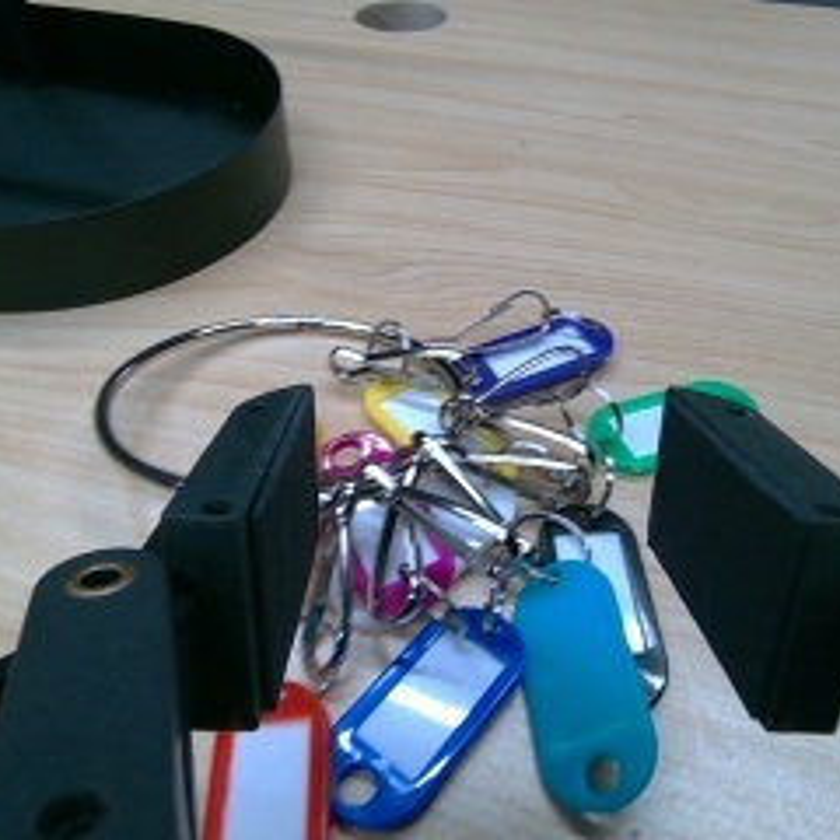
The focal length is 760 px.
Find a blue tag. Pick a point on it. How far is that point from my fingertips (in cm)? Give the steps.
Where the fingertips would meet: at (485, 464), depth ≈ 11.2 cm
Blue tag: at (593, 733), depth ≈ 13.2 cm
Ahead = object depth - fingertip depth = 13.2 - 11.2 = 2.0 cm
Right of the fingertips ≈ 2.0 cm
Down from the fingertips ≈ 4.8 cm
Total distance = sqrt(ahead^2 + right^2 + down^2) = sqrt(2.0^2 + 2.0^2 + 4.8^2) = 5.6 cm
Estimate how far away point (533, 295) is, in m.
0.235
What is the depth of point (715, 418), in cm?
9.4
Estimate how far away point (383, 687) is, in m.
0.144
